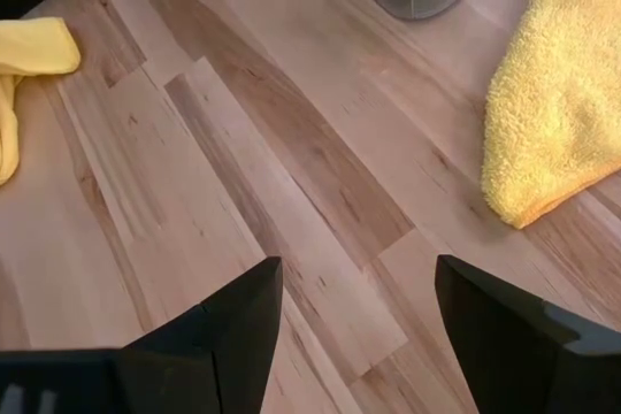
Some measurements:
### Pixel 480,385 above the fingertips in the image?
no

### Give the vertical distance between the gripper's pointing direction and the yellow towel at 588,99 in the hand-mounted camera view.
41 mm up

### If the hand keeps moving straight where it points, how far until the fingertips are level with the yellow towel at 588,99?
124 mm

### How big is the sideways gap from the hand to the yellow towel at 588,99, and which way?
137 mm right

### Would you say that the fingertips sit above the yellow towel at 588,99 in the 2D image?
no

